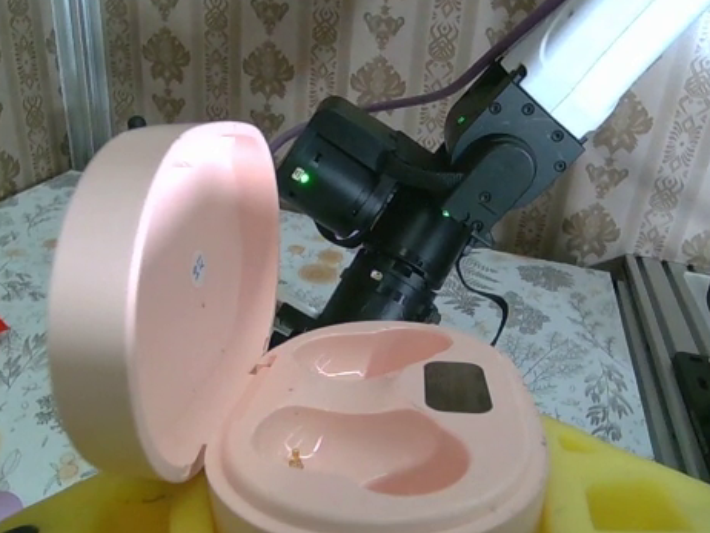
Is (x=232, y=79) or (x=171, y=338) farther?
(x=232, y=79)

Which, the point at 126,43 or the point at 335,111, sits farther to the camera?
the point at 126,43

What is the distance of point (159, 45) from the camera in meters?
0.76

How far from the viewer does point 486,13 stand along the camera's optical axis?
640 mm

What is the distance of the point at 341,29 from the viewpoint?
0.69 m

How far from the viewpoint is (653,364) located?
52.4cm

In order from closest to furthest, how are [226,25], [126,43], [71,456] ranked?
[71,456]
[226,25]
[126,43]

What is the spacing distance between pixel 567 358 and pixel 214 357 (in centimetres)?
49.2

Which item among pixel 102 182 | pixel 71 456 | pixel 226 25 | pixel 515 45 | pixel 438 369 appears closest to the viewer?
pixel 102 182

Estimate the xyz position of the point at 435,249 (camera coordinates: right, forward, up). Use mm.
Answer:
(48, 357, 10)

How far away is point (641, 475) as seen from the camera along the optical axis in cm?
6.9

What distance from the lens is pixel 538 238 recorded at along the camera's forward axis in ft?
2.43

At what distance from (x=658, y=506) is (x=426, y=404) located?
0.03 meters

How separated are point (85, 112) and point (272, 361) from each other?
2.731ft

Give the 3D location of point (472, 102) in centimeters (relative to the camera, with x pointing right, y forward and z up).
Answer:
(6.8, 33.9, 9.5)

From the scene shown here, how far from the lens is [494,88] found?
1.066 feet

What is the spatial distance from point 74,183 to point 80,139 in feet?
0.28

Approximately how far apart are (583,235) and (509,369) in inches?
27.23

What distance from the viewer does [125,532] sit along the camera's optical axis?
6.8 cm

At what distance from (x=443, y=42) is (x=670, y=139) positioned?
27.6cm

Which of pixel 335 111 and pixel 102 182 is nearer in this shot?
pixel 102 182

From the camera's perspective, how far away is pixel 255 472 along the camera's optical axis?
0.06 m

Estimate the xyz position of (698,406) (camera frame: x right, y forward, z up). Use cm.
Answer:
(27.0, 46.5, -11.0)
